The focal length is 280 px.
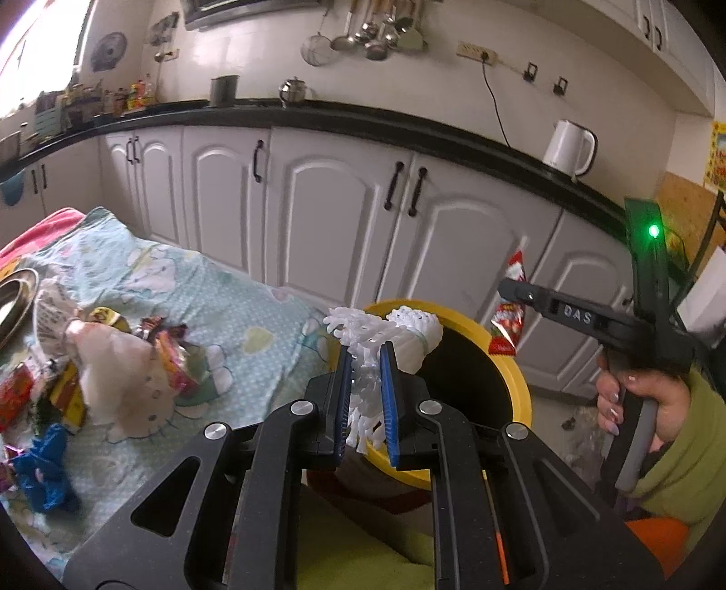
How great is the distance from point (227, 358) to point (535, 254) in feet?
2.33

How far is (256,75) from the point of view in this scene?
3.385 ft

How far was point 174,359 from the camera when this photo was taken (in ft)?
0.61

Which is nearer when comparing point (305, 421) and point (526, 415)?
point (305, 421)

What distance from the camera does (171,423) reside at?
161 millimetres

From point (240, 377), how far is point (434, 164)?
1.943ft

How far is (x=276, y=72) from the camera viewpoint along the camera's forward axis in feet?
3.30

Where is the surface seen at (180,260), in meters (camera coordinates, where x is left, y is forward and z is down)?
(0.240, 0.312, -0.037)

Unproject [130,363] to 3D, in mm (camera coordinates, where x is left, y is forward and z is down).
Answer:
(172, 148, 55)

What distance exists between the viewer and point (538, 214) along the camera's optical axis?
568 mm

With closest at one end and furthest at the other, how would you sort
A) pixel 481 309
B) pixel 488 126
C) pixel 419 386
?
pixel 419 386 < pixel 481 309 < pixel 488 126

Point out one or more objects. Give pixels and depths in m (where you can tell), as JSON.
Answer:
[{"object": "pale patterned cloth", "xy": [227, 312], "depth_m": 0.272}, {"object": "white crumpled bag", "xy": [123, 385]}, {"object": "blue scrap", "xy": [43, 475]}, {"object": "white foam net sleeve", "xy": [386, 335]}]

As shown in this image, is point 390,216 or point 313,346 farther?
point 390,216

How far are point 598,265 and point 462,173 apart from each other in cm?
46.5

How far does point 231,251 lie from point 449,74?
1.11 meters

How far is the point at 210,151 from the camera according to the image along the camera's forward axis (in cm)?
73.2

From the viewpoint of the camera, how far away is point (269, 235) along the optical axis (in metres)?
0.84

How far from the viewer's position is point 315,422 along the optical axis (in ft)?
0.24
